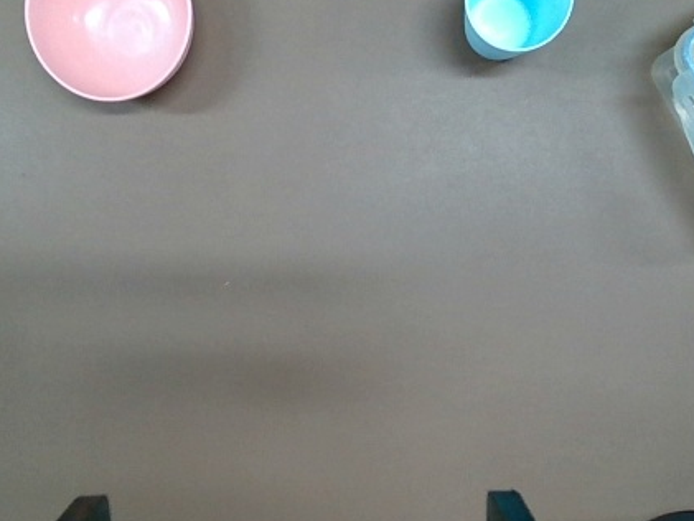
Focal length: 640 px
Operator: So how far away from us is point <396, 183> in this picture in centimeters? Number only.
Robot: 55.1
Operator: Distance of point <198, 178> from the lens in centimeters? Number only.
Robot: 56.1
Operator: Point <584, 201> — depth in centimeters? Number only.
Robot: 54.4
Operator: Give me the depth of point <442, 338>. I need it in centimeters. Number only.
Robot: 56.4
